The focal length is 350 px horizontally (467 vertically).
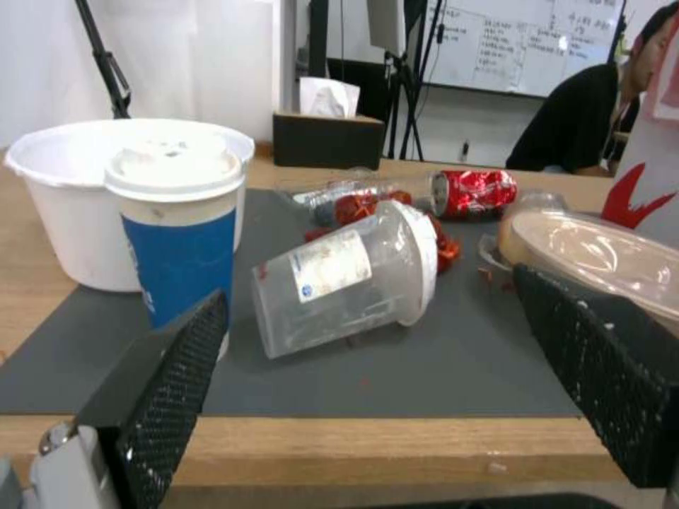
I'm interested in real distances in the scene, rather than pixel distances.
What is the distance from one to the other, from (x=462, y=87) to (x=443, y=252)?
7.804ft

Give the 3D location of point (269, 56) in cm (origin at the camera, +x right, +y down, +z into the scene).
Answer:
(-13.9, -30.8, 69.8)

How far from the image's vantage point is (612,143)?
1590mm

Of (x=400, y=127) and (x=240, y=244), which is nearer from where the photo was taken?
(x=240, y=244)

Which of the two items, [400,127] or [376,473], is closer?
[376,473]

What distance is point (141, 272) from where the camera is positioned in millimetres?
232

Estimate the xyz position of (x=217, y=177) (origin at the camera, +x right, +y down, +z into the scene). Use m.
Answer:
(-0.076, -0.038, 0.216)

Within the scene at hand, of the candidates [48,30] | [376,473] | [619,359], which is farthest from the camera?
[48,30]

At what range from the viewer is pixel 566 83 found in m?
1.672

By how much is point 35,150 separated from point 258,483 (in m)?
0.332

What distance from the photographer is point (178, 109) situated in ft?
2.430

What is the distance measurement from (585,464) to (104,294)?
1.359 ft

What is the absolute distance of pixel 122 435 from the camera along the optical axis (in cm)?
6.7

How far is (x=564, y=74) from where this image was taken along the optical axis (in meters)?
2.489

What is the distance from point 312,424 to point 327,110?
23.00 inches

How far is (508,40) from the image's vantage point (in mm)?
2369

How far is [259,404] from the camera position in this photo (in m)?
0.245

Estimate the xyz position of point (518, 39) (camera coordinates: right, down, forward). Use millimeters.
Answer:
(1256, -1146, 2371)

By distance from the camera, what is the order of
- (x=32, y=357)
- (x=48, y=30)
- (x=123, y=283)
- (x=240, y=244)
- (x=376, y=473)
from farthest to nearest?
(x=48, y=30) > (x=240, y=244) > (x=123, y=283) > (x=32, y=357) > (x=376, y=473)

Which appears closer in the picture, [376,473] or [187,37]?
[376,473]

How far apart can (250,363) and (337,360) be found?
0.071 metres

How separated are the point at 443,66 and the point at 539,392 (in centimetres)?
245.1

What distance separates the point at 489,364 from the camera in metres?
0.297
